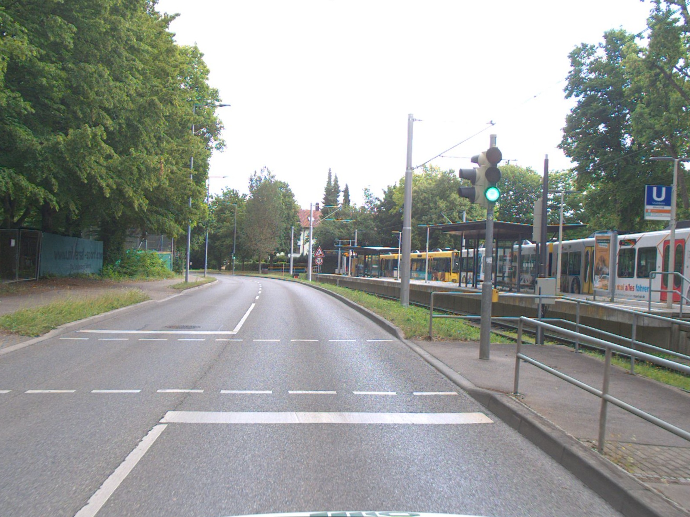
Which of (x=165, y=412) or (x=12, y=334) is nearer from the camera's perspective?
(x=165, y=412)

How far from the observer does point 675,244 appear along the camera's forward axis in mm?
24398

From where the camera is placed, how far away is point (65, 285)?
29.8m

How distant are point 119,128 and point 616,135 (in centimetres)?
3097

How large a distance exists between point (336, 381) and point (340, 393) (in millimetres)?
903

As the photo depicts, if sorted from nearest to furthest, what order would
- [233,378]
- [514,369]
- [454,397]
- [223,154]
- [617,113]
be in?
1. [454,397]
2. [233,378]
3. [514,369]
4. [617,113]
5. [223,154]

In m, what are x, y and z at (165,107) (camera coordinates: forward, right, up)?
(22.99, -5.96, 4.80)

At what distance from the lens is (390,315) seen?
17926 mm

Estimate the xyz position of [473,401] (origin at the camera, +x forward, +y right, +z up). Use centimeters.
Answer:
(786, 144, -154)

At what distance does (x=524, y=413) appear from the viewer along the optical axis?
647 centimetres

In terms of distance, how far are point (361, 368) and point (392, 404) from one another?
2599 mm

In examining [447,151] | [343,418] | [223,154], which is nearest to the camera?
[343,418]

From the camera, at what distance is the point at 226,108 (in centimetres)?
4105

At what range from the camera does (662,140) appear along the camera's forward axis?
3691 centimetres

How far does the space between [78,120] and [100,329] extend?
10.0 metres

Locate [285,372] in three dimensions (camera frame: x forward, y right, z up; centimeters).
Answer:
(972, -83, -152)

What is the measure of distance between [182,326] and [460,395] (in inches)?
368

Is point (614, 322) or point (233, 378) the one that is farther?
point (614, 322)

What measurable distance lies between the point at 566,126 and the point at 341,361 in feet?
126

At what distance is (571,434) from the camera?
21.3 ft

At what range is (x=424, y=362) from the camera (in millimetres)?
10797

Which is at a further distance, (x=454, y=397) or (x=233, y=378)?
(x=233, y=378)

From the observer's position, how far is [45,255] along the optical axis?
30.4 m
